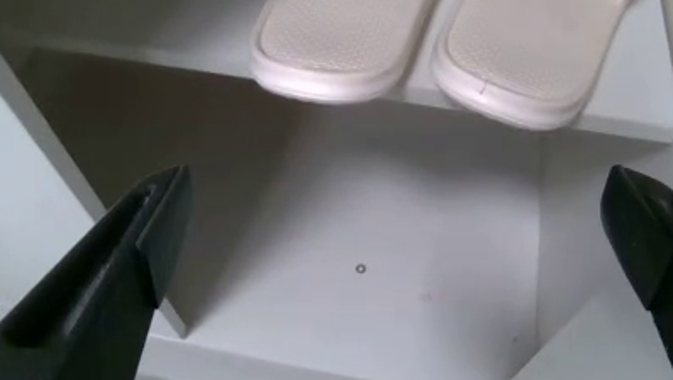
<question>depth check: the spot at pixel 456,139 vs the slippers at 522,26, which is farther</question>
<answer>the spot at pixel 456,139</answer>
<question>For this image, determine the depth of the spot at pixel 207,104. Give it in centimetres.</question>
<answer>Its depth is about 54.1 centimetres.</answer>
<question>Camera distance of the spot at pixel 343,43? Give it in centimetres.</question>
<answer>It's about 24.5 centimetres away.</answer>
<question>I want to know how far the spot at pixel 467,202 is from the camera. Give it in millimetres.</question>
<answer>It's 471 millimetres away.</answer>
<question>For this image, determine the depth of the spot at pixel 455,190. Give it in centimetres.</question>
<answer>47.8 centimetres.</answer>
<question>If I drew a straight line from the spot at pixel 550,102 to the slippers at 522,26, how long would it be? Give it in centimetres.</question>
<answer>~4.4 centimetres</answer>
